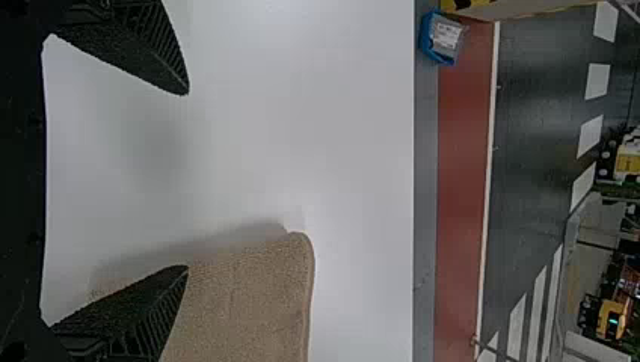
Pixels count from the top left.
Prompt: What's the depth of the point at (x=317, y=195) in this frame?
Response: The camera sees the point at (x=317, y=195) at a depth of 35.0 cm.

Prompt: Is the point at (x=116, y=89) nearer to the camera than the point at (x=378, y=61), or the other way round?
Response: Measured from the camera, the closer of the point at (x=378, y=61) and the point at (x=116, y=89) is the point at (x=116, y=89).

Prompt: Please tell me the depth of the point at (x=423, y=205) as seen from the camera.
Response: The point at (x=423, y=205) is at a depth of 210.2 cm.

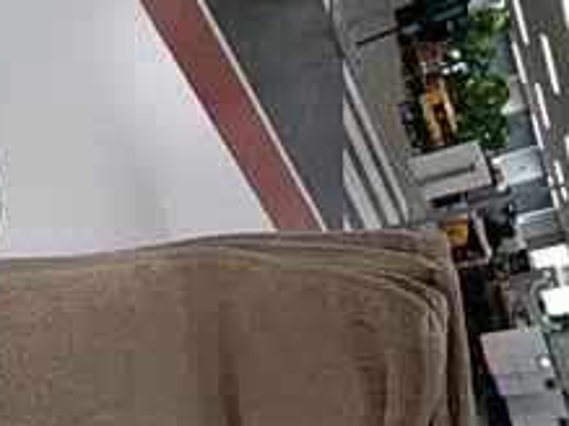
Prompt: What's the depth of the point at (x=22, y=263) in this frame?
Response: The camera sees the point at (x=22, y=263) at a depth of 25.4 cm.

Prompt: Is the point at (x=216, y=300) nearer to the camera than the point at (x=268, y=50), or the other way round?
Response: Measured from the camera, the closer of the point at (x=268, y=50) and the point at (x=216, y=300) is the point at (x=216, y=300).

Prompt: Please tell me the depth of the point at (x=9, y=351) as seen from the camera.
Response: The point at (x=9, y=351) is at a depth of 23.2 cm.

